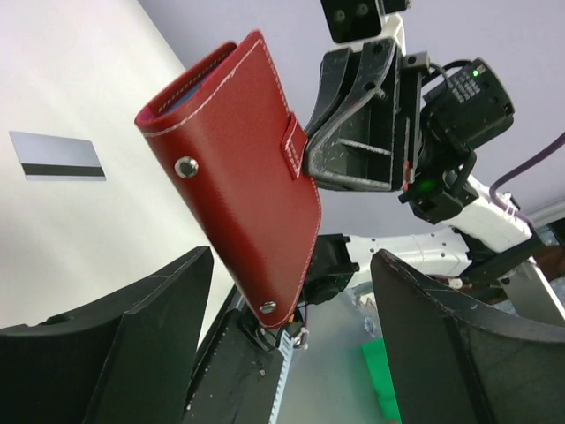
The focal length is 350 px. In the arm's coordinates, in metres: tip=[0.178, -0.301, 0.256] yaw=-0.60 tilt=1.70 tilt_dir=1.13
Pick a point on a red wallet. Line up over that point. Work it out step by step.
Red wallet: pixel (224, 136)
Where the gripper would land: (289, 256)
Error right in the picture ≈ -0.060 m
Error up in the picture ≈ -0.007 m (as if seen from straight overhead; perspective puts the point's pixel above the landing spot)
Picture right, in the arm's axes = (cos(yaw), sin(yaw)) = (cos(-0.60), sin(-0.60)) = (0.825, -0.565)
Picture up, in the arm's axes = (-sin(yaw), cos(yaw)) = (0.565, 0.825)
Move = error right * picture right + error up * picture up = -0.060 * (0.825, -0.565) + (-0.007) * (0.565, 0.825) = (-0.053, 0.028) m
Target = tip + move = (0.178, -0.301) + (-0.053, 0.028) = (0.125, -0.273) m
Distance to move = sqrt((-0.053)^2 + 0.028^2) = 0.060 m
Lined up already (within 0.02 m)? 0.060 >= 0.02, so no
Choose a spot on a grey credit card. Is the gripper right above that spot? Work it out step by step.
Grey credit card: pixel (49, 158)
Where the gripper would land: (289, 256)
Error right in the picture ≈ -0.102 m
Error up in the picture ≈ 0.199 m
Picture right, in the arm's axes = (cos(yaw), sin(yaw)) = (cos(-0.60), sin(-0.60)) = (0.825, -0.565)
Picture up, in the arm's axes = (-sin(yaw), cos(yaw)) = (0.565, 0.825)
Move = error right * picture right + error up * picture up = -0.102 * (0.825, -0.565) + 0.199 * (0.565, 0.825) = (0.028, 0.222) m
Target = tip + move = (0.178, -0.301) + (0.028, 0.222) = (0.206, -0.079) m
Distance to move = sqrt(0.028^2 + 0.222^2) = 0.224 m
Lined up (within 0.02 m)? 0.224 >= 0.02, so no
